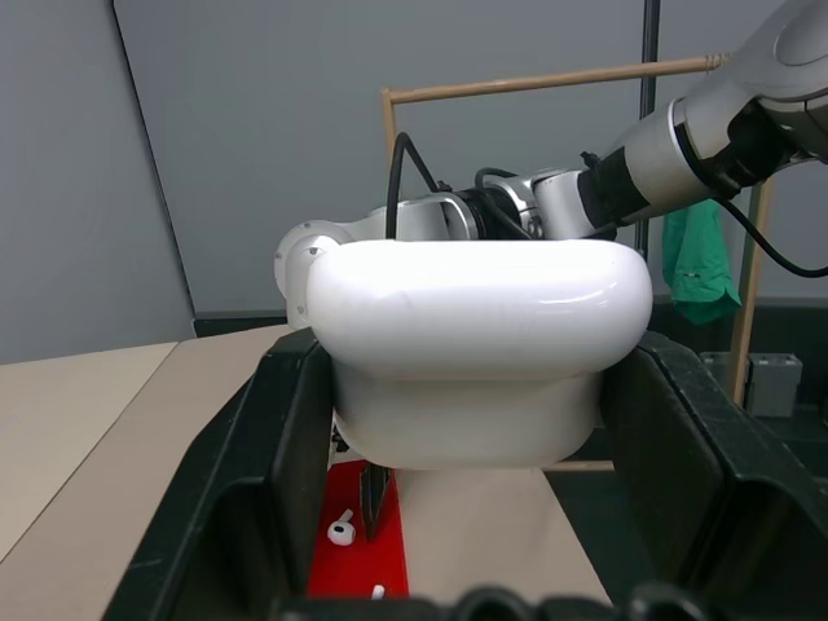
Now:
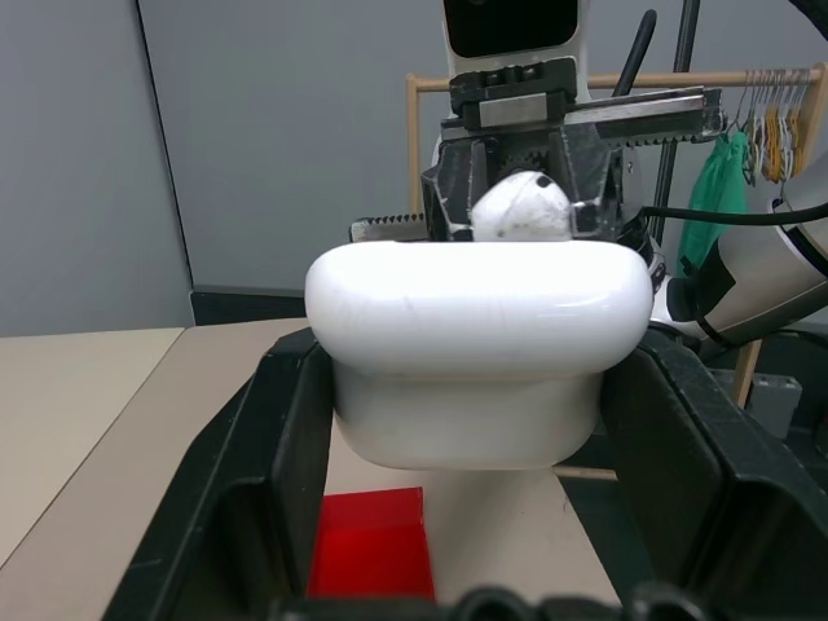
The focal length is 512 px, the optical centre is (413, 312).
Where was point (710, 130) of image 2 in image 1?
moved
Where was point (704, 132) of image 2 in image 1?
moved
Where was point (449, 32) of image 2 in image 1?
out of view
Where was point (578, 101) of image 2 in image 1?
moved
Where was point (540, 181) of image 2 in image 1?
moved
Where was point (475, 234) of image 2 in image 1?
moved
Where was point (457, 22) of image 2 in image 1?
moved
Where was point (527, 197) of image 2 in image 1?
moved
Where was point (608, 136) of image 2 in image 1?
moved
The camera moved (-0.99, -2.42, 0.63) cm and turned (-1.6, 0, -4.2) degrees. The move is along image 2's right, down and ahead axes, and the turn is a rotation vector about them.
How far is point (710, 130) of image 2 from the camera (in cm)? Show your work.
Same point in image 1: it moved, so can't triangulate
Depth by eye ≈ 13.4 cm
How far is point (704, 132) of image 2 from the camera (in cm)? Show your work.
Same point in image 1: it moved, so can't triangulate
Depth by eye ≈ 13.4 cm
